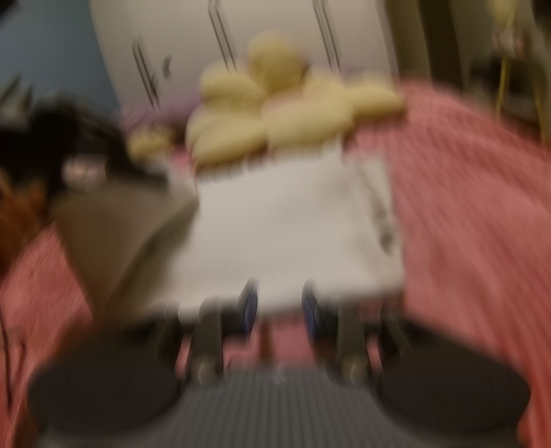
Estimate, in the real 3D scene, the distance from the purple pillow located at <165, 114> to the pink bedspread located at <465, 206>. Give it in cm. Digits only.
83.1
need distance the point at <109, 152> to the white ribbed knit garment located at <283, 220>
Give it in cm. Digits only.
17.1
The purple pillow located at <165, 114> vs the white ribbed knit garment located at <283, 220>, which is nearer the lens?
white ribbed knit garment
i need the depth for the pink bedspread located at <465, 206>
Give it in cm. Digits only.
19.7
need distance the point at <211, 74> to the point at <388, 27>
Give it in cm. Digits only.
173.5
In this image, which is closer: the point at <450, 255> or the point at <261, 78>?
point at <450, 255>
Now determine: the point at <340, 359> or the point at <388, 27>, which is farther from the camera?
point at <388, 27>
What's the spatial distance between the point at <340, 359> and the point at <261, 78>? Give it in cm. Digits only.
69.5
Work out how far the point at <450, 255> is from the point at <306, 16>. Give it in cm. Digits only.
209.8
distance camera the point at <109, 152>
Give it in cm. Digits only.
16.2
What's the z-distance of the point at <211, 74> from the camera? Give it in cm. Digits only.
58.7
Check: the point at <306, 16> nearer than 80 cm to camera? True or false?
False.
